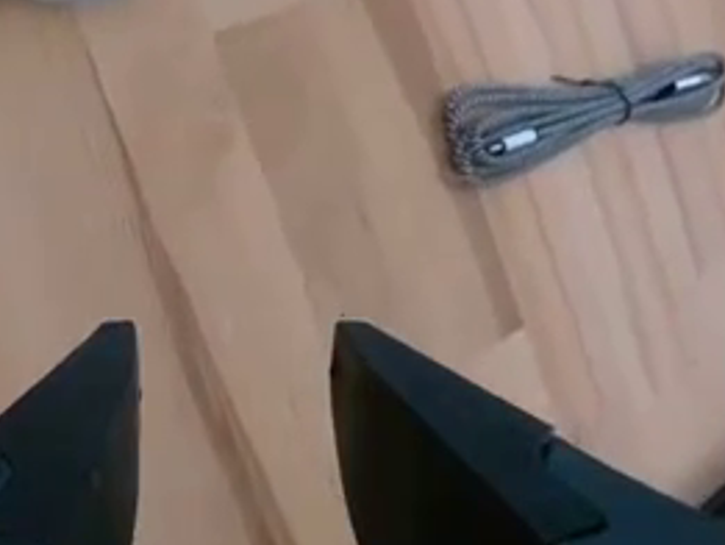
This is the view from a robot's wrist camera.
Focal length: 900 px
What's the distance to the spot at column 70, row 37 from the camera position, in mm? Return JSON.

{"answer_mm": 275}

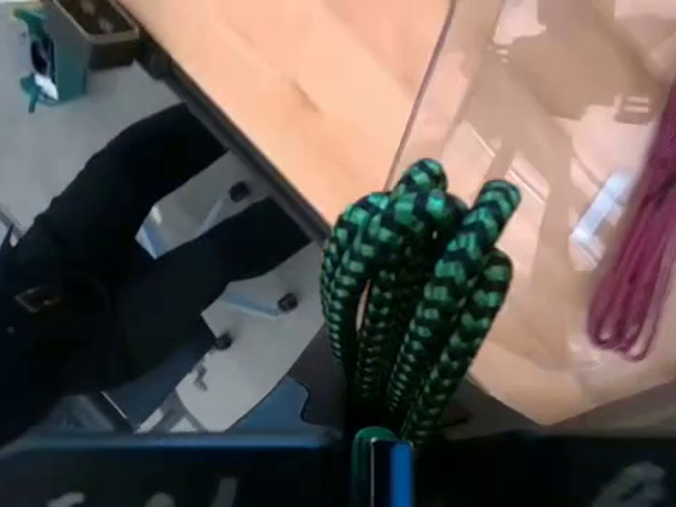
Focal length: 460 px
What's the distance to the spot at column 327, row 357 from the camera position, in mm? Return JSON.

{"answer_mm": 81}

